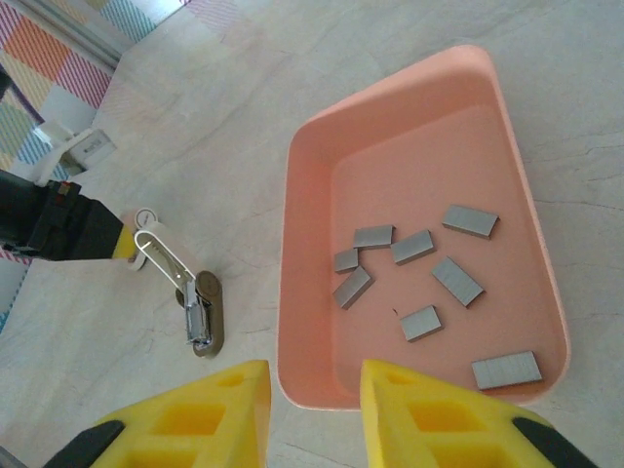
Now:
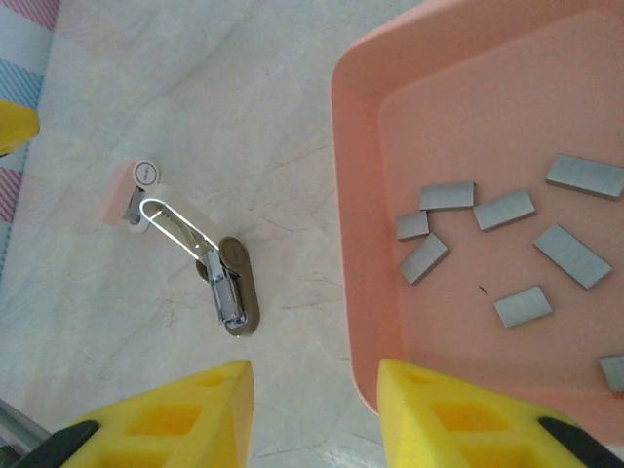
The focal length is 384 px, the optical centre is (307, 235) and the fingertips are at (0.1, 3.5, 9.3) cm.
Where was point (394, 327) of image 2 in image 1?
[324, 342]
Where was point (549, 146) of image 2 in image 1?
[446, 199]
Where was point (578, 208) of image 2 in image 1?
[464, 245]
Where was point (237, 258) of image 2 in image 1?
[211, 289]
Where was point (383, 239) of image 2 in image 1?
[324, 271]
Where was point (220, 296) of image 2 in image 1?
[191, 320]
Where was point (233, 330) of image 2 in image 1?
[199, 351]
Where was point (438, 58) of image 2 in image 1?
[374, 134]
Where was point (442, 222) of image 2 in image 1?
[368, 257]
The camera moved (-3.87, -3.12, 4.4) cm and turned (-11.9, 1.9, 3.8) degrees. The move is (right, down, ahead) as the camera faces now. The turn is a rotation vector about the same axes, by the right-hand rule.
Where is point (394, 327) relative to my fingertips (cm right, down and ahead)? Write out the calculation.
In image 1: (324, 342)
Lens distortion: small
Corrected for the turn = (324, 342) rotated by (11.9, -1.9, -3.8) degrees = (315, 259)
Shift in x = 315 - 394 = -79 px
Pixels from centre = 315 - 307 = 8 px
Depth = (focal length × move right - pixels from centre × move ahead) / shift = (384 × (-3.87) - 8 × 4.4) / (-79) = (-1486.08 - 35.2) / (-79) = -1521.28 / (-79) = 19.3 cm
Right of the camera = (x - centre x) × depth / focal length = (394 - 307) × 19.3 / 384 = 4.4 cm
Down from the camera = (y - centre y) × depth / focal length = (327 - 235) × 19.3 / 384 = 4.6 cm
Offset = (right, down, depth) - fingertips = (4.4, 4.6, 19.3) - (0.1, 3.5, 9.3) = (4.3, 1.1, 10.0) cm
Between the fingers? no
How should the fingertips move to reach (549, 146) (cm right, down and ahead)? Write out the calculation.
In image 1: (446, 199)
Lens distortion: small
Corrected for the turn = (446, 199) rotated by (11.9, -1.9, -3.8) degrees = (432, 107)
Shift in x = 432 - 549 = -117 px
Pixels from centre = 432 - 307 = 125 px
Depth = (focal length × move right - pixels from centre × move ahead) / shift = (384 × (-3.87) - 125 × 4.4) / (-117) = (-1486.08 - 550) / (-117) = -2036.08 / (-117) = 17.4 cm
Right of the camera ≈ 11.1 cm
Down from the camera ≈ -4.1 cm
Offset = (right, down, depth) - fingertips = (11.1, -4.1, 17.4) - (0.1, 3.5, 9.3) = (11.0, -7.6, 8.1) cm
Between the fingers? no
